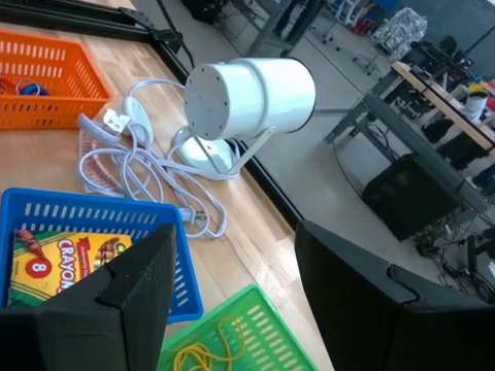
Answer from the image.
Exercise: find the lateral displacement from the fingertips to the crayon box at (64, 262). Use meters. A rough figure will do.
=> 0.13 m to the left
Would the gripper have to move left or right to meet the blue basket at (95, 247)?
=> left
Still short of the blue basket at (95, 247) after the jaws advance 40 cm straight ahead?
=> no
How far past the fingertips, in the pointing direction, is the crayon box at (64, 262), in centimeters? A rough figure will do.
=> around 13 cm
